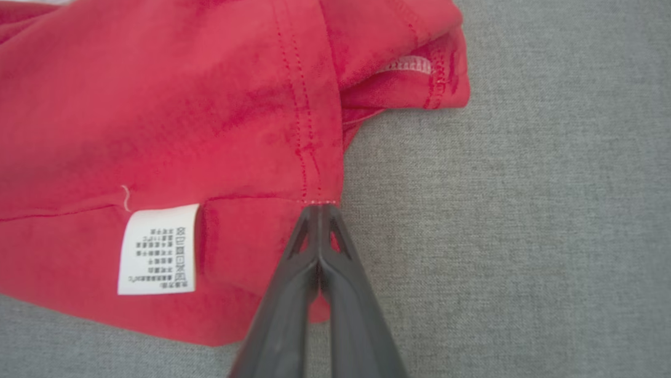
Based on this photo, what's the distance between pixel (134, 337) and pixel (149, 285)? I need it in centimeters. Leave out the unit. 5
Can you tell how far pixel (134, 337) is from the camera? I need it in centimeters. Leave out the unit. 13
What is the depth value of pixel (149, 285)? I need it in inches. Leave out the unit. 4
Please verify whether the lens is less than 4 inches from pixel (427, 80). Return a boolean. false
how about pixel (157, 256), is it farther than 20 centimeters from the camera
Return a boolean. false
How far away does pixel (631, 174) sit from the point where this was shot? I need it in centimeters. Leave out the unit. 13
